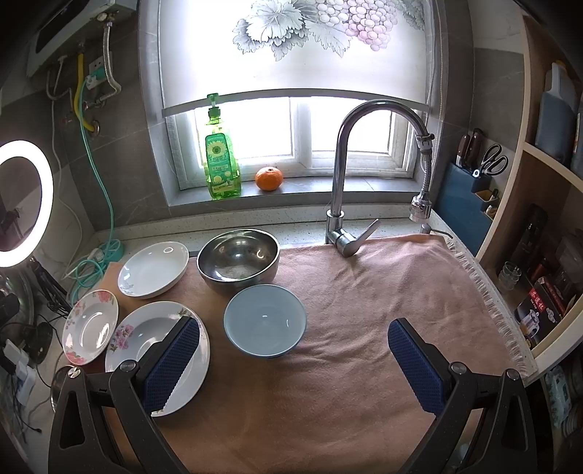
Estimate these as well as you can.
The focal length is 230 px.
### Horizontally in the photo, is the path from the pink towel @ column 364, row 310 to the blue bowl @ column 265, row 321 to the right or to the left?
left

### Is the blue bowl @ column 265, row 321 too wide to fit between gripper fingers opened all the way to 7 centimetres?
yes

